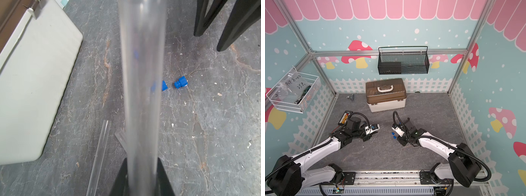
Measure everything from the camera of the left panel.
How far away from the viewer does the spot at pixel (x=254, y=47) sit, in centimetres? around 19.7 centimetres
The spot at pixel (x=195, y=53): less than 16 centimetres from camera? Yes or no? no
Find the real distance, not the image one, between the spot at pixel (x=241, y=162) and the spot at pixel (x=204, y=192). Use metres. around 0.062 metres
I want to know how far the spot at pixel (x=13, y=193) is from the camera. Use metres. around 0.282 metres
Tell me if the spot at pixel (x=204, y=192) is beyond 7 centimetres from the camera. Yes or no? yes
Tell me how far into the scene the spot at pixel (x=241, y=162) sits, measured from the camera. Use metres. around 0.158 metres
